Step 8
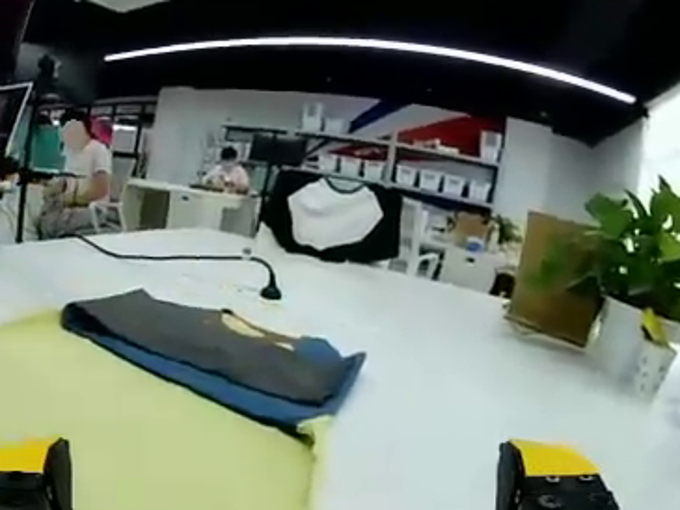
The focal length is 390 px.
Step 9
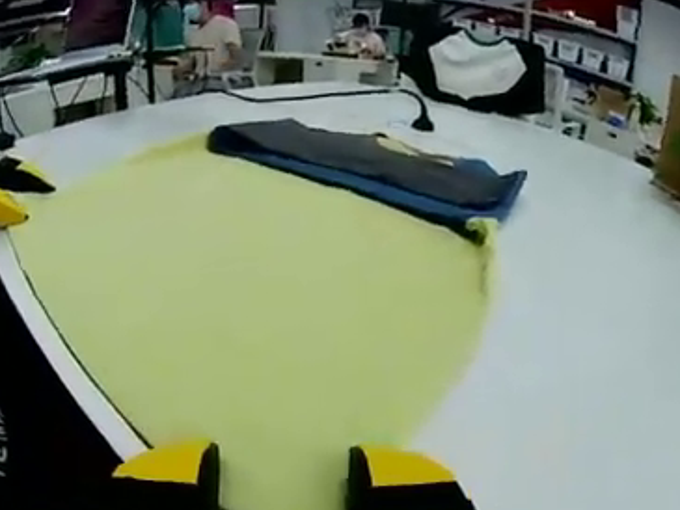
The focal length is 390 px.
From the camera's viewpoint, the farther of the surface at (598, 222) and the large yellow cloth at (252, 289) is the surface at (598, 222).
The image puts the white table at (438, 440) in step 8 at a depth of 32 cm.
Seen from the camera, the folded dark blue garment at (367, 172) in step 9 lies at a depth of 36 cm.
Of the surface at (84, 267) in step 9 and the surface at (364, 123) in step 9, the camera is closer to the surface at (84, 267) in step 9.
